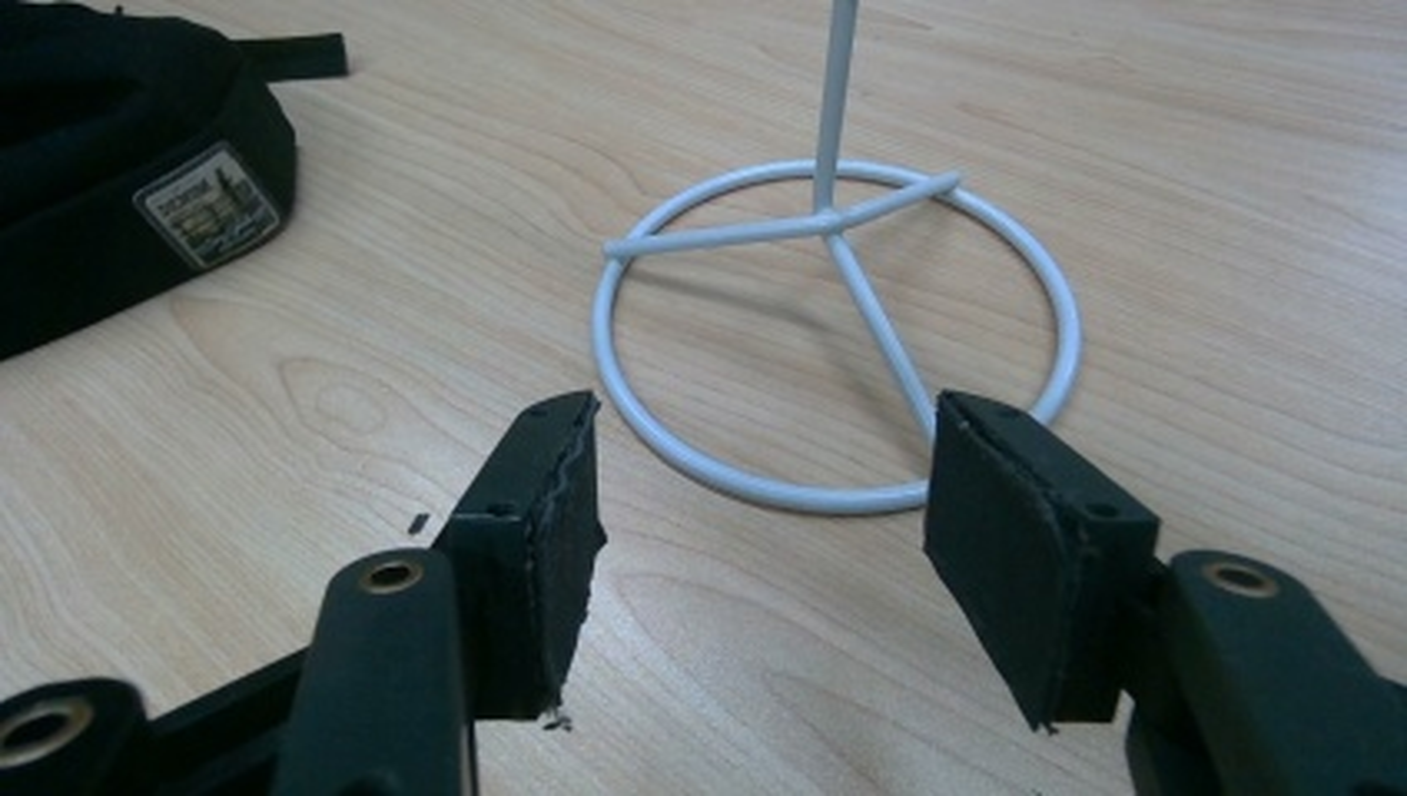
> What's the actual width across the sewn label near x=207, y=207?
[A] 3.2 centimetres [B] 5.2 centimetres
A
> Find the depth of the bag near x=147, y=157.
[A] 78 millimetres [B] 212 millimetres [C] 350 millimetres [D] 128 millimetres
B
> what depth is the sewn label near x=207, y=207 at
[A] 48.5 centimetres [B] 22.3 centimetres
B
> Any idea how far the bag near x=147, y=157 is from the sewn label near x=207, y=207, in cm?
1.9 centimetres.
